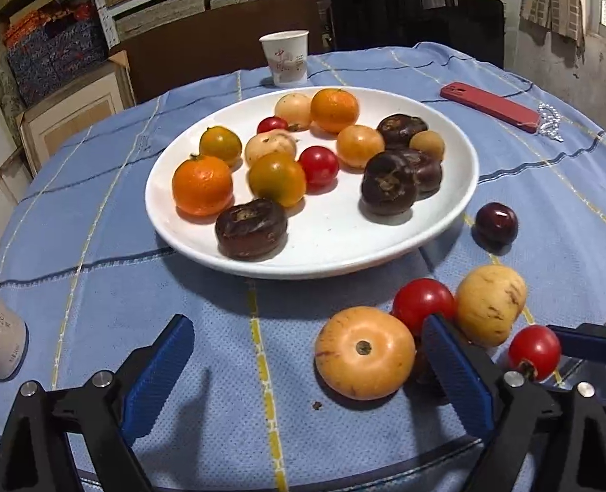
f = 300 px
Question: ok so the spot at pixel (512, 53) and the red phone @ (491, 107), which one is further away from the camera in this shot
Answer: My answer is the spot at pixel (512, 53).

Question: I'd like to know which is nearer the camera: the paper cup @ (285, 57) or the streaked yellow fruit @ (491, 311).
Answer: The streaked yellow fruit is in front.

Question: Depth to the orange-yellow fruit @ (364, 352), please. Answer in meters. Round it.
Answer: Approximately 0.11m.

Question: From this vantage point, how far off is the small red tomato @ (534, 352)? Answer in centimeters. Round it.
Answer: Roughly 10cm.

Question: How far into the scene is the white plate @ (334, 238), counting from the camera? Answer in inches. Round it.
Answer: Close to 7in.

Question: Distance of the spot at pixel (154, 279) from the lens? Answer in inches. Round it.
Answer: It's about 7in away.

